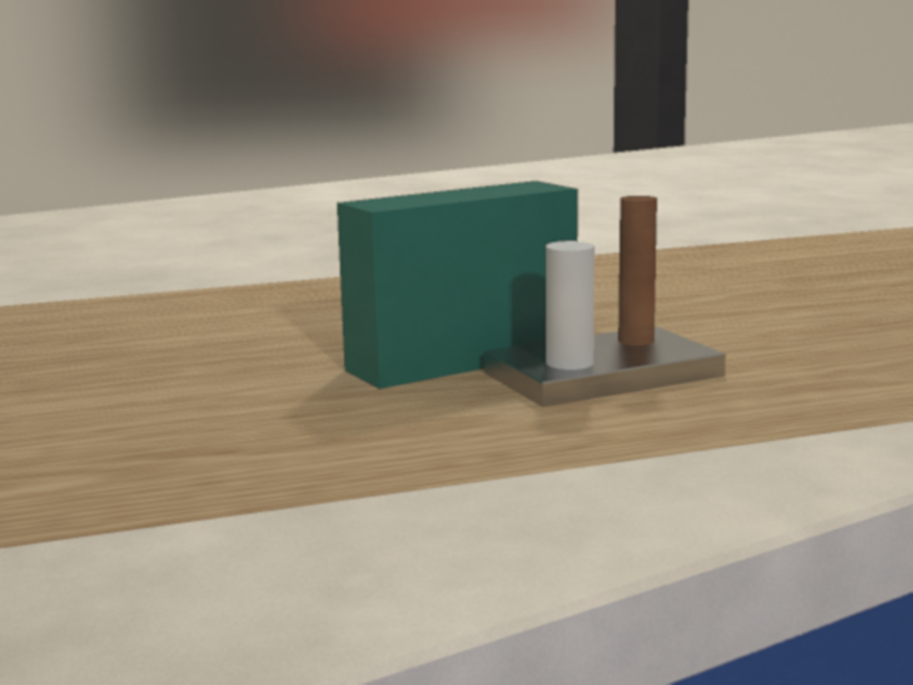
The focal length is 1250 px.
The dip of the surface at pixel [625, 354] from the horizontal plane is 0 degrees.
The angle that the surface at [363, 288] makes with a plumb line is 0 degrees.
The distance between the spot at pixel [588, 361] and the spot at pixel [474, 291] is 5cm.
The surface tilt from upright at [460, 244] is 0 degrees.
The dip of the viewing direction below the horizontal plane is 15 degrees.
